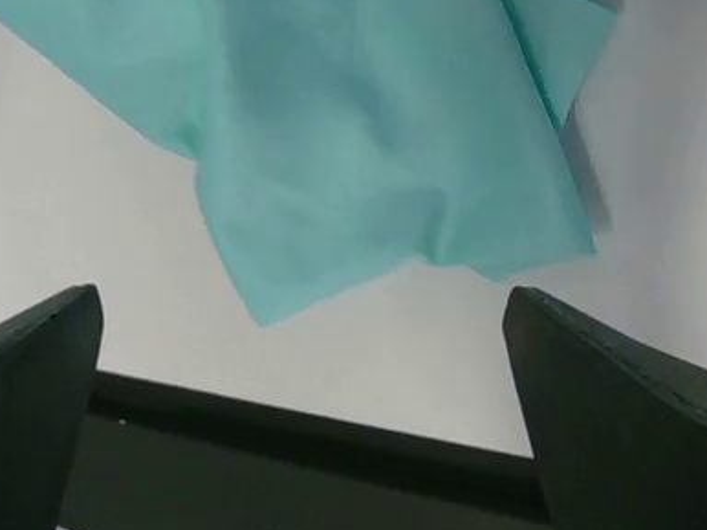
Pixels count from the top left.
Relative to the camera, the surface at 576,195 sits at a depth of 25.9 cm.
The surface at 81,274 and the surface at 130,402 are 9.1 cm apart.
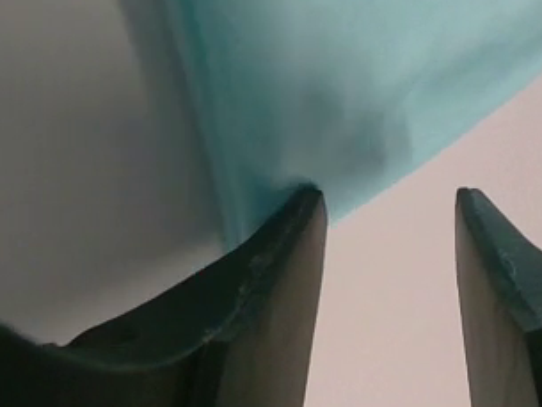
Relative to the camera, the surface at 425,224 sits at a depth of 20.2 cm.
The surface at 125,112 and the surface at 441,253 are 14.0 cm apart.
